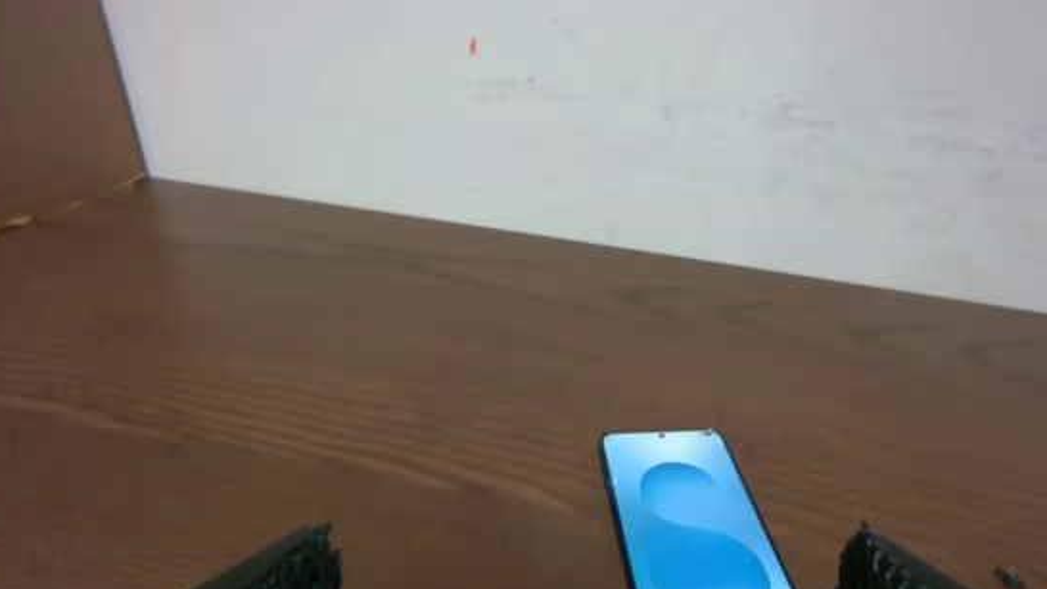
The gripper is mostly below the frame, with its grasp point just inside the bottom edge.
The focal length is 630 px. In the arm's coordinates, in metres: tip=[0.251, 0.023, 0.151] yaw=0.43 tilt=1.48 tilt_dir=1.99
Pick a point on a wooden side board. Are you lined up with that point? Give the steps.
Wooden side board: at (271, 363)
Going straight down, the gripper lands: below the picture
Offset right in the picture ≈ -0.192 m
Offset up in the picture ≈ 0.272 m
Picture right, in the arm's axes = (cos(yaw), sin(yaw)) = (cos(0.43), sin(0.43)) = (0.909, 0.417)
Picture up, in the arm's axes = (-sin(yaw), cos(yaw)) = (-0.417, 0.909)
Move = offset right × picture right + offset up × picture up = -0.192 × (0.909, 0.417) + 0.272 × (-0.417, 0.909) = (-0.288, 0.167) m
New position = tip + move = (0.251, 0.023) + (-0.288, 0.167) = (-0.037, 0.190) m
Distance to move = √((-0.288)² + 0.167²) = 0.333 m
Lined up (within 0.02 m)? 0.333 ≥ 0.02, so no
